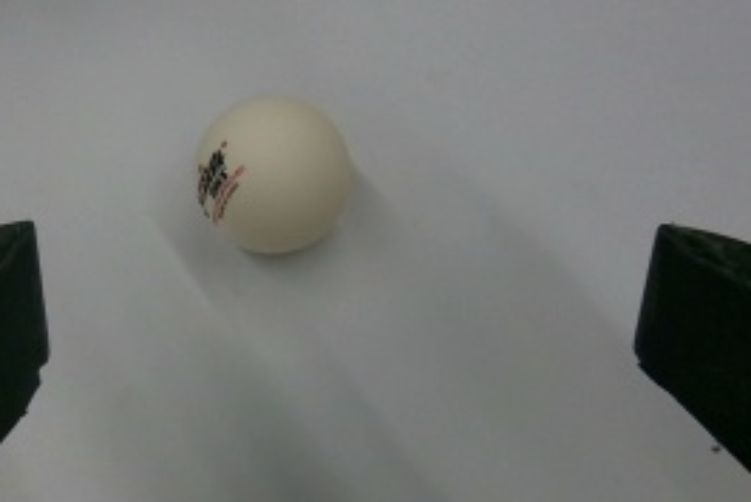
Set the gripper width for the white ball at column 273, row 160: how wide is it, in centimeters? About 3.7 centimeters, judging by the image.
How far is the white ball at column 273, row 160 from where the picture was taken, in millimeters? I'd say 139 millimeters.
